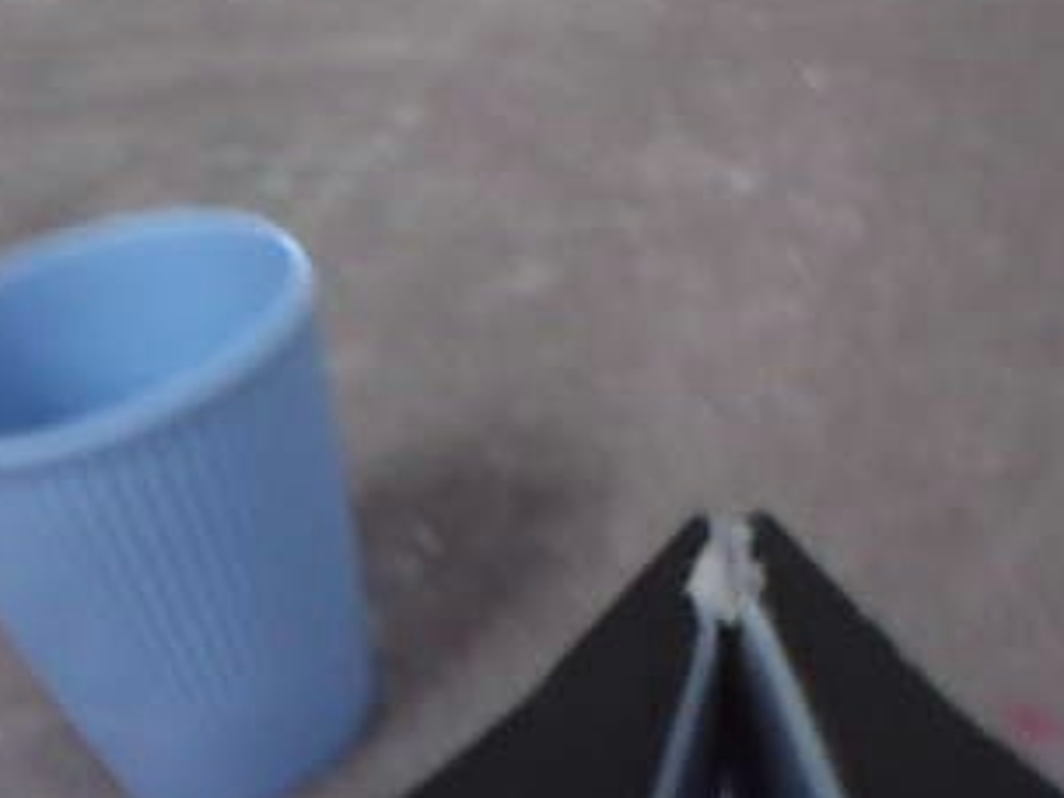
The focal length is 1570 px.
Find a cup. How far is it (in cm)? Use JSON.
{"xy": [145, 498], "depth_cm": 27.6}
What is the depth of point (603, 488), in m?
0.398
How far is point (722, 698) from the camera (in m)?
0.114
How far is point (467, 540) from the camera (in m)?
0.387
